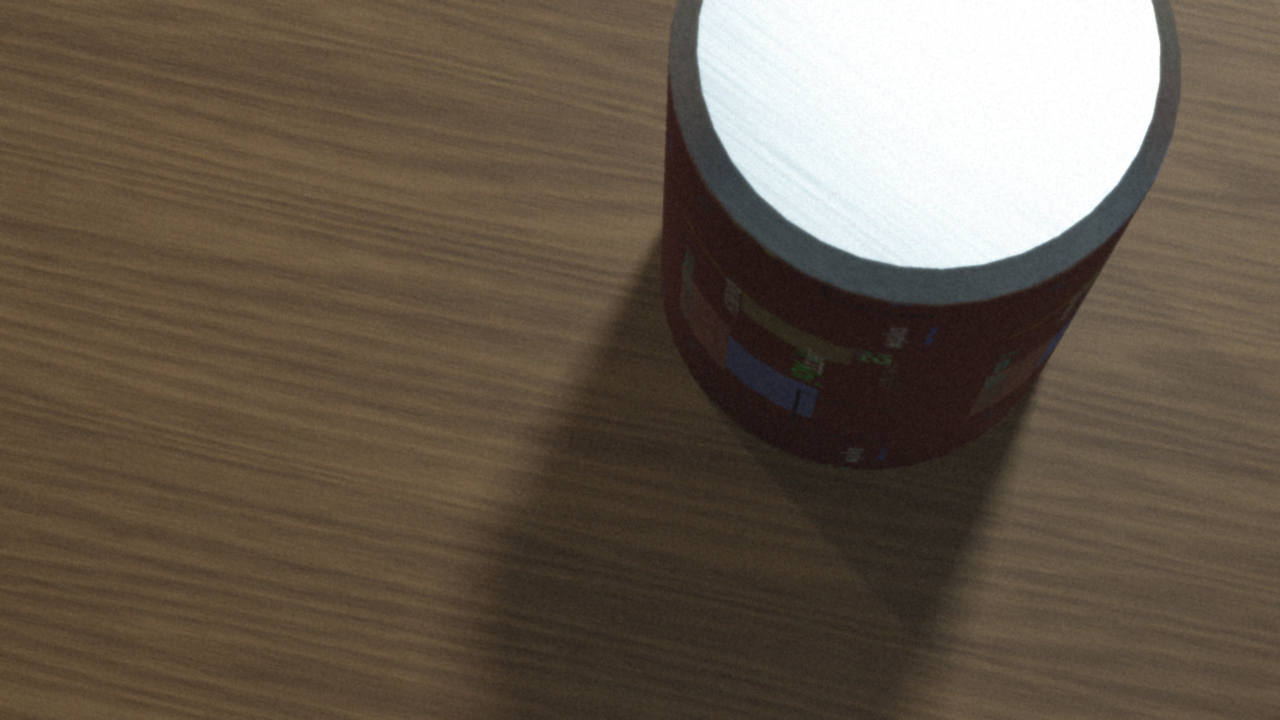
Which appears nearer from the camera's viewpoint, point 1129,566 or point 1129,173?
point 1129,173

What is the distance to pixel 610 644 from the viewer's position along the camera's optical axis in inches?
17.51

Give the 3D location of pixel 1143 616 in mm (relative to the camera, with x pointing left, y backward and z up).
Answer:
(-90, -447, -46)

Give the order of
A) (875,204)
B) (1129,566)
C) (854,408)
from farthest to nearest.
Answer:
(1129,566)
(854,408)
(875,204)

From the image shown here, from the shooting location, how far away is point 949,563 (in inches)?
17.68

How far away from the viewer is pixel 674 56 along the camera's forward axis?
14.19 inches

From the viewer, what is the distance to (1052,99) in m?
0.355

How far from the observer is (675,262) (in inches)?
16.33

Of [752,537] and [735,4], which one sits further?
[752,537]

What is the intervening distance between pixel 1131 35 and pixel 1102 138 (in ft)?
0.054

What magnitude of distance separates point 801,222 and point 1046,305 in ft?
0.142

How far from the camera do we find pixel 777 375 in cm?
40.6

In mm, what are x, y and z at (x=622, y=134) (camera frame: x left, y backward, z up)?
(3, -471, 42)

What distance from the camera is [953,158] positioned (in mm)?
353

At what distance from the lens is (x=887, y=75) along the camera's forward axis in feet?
1.169

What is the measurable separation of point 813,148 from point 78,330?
0.168m

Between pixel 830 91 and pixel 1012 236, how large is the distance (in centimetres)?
3.3
